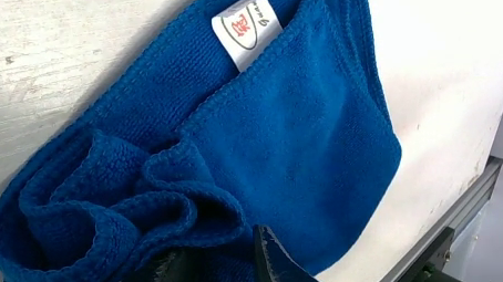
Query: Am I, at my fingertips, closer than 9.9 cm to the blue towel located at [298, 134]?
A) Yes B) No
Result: A
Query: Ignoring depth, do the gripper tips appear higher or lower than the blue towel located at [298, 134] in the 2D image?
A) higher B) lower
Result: B
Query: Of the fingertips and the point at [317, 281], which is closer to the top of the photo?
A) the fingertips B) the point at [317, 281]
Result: A
